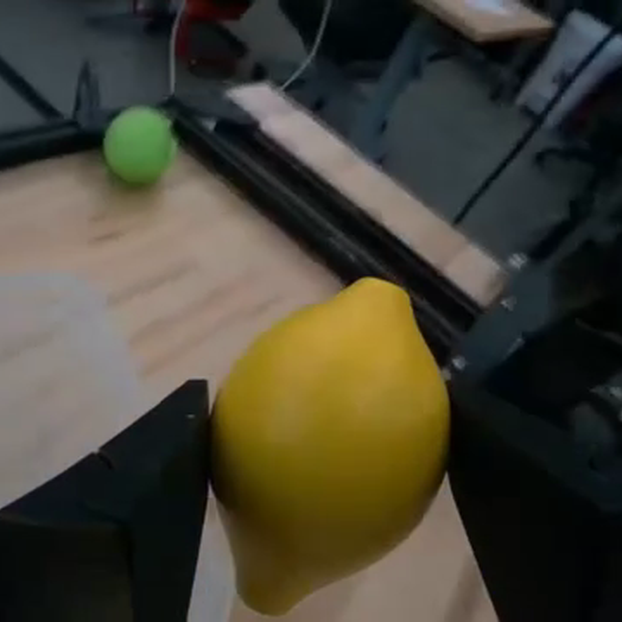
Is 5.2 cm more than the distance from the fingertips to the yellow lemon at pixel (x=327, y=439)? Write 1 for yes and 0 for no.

1

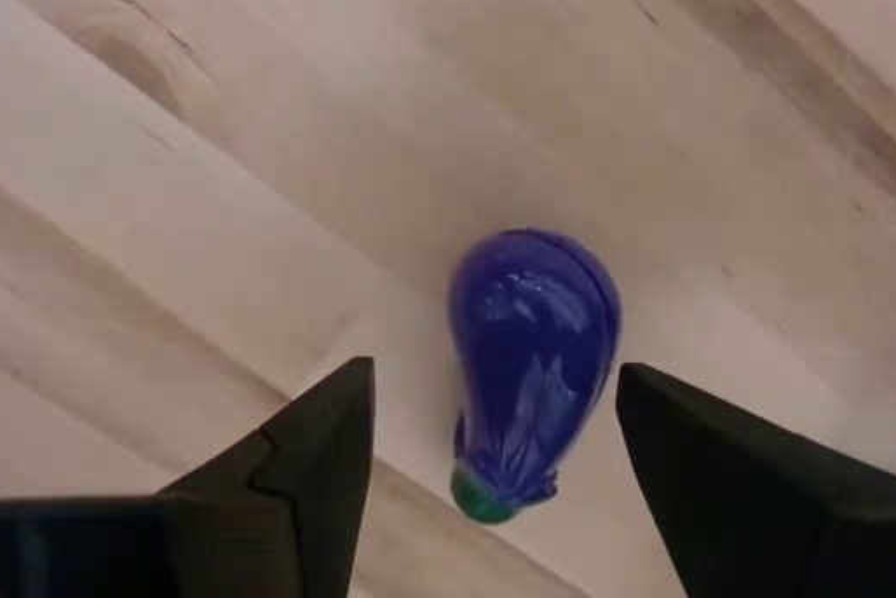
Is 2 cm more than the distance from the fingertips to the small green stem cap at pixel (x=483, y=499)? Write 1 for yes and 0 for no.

0

